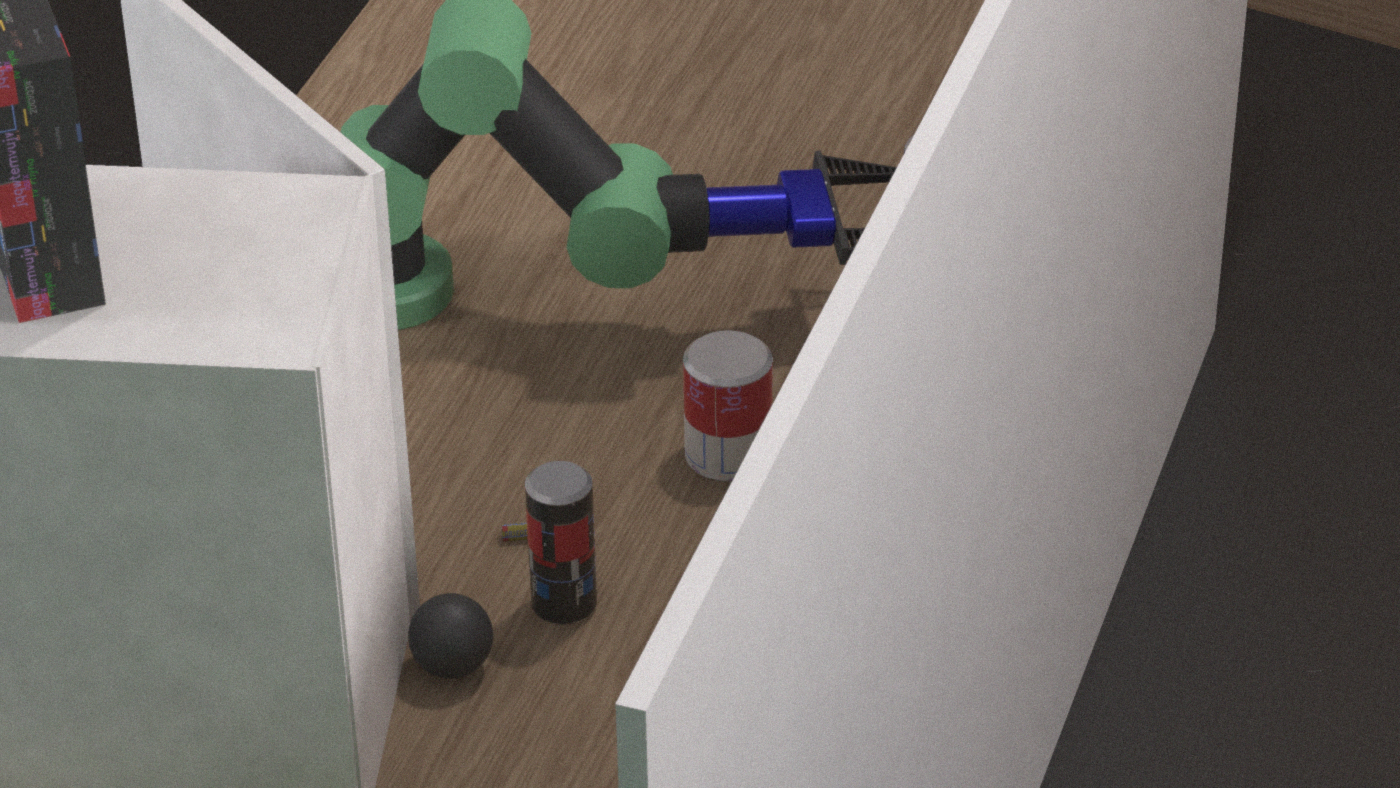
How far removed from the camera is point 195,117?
9.233ft

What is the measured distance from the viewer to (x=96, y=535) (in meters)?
2.53

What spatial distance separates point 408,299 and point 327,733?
624 mm

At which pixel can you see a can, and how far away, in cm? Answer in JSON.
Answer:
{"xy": [724, 400], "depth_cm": 294.7}

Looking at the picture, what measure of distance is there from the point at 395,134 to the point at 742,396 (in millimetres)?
394

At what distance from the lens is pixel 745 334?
117.54 inches

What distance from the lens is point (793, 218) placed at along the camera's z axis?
10.055 feet

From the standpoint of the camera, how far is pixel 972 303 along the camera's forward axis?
2.94 m

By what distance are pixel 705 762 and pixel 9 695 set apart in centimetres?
57.0

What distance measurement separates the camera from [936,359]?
2844 millimetres

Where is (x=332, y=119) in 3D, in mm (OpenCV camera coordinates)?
(-353, -264, 3437)

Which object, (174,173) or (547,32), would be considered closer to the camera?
(174,173)

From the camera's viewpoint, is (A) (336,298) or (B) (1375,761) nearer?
(A) (336,298)

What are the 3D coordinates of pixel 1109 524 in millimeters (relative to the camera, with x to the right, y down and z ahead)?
(447, 142, 3902)

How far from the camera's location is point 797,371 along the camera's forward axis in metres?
2.48

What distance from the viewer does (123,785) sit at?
2.68 meters

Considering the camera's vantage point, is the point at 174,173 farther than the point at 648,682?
Yes

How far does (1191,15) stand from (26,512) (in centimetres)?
164.5
